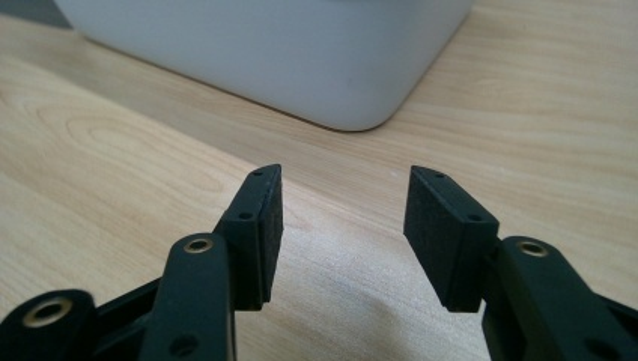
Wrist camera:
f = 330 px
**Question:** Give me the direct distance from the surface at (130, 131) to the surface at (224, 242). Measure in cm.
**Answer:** 16.2 cm.

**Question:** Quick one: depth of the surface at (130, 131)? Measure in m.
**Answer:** 0.195 m.

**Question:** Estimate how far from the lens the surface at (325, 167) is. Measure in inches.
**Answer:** 6.7 in.

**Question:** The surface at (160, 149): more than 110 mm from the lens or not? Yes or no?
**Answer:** Yes.

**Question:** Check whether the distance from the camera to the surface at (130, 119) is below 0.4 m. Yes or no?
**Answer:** Yes.

